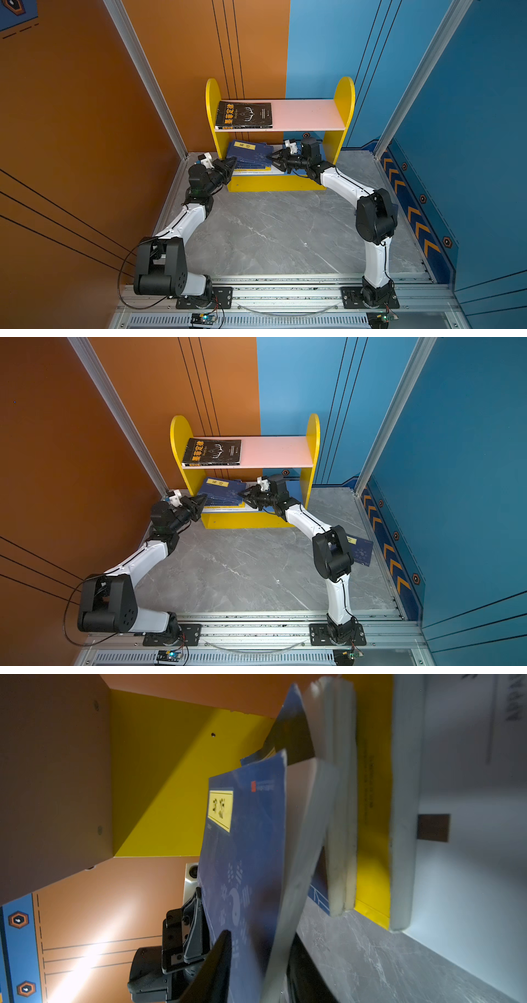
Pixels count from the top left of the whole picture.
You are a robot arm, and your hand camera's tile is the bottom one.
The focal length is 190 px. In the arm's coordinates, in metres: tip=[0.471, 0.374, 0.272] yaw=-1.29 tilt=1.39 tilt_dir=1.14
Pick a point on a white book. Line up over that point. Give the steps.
White book: at (405, 817)
Where the gripper would land: (255, 939)
Gap right in the image ≈ 0.032 m
Gap up in the image ≈ 0.056 m
Image right, in the arm's axes = (cos(yaw), sin(yaw)) = (cos(-1.29), sin(-1.29)) = (0.277, -0.961)
Image up, in the arm's axes = (-sin(yaw), cos(yaw)) = (0.961, 0.277)
Move = gap right * image right + gap up * image up = 0.032 * (0.277, -0.961) + 0.056 * (0.961, 0.277) = (0.063, -0.015) m
Goal = tip + move = (0.471, 0.374) + (0.063, -0.015) = (0.534, 0.359) m
Length of the move = sqrt(0.063^2 + (-0.015)^2) = 0.065 m
Already lined up (within 0.02 m)? 0.065 >= 0.02, so no
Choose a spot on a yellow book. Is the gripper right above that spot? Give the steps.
Yellow book: at (373, 817)
Where the gripper would land: (255, 939)
Gap right in the image ≈ 0.020 m
Gap up in the image ≈ 0.059 m
Image right, in the arm's axes = (cos(yaw), sin(yaw)) = (cos(-1.29), sin(-1.29)) = (0.277, -0.961)
Image up, in the arm's axes = (-sin(yaw), cos(yaw)) = (0.961, 0.277)
Move = gap right * image right + gap up * image up = 0.020 * (0.277, -0.961) + 0.059 * (0.961, 0.277) = (0.062, -0.003) m
Goal = tip + move = (0.471, 0.374) + (0.062, -0.003) = (0.533, 0.371) m
Length of the move = sqrt(0.062^2 + (-0.003)^2) = 0.062 m
Lined up (within 0.02 m)? 0.062 >= 0.02, so no
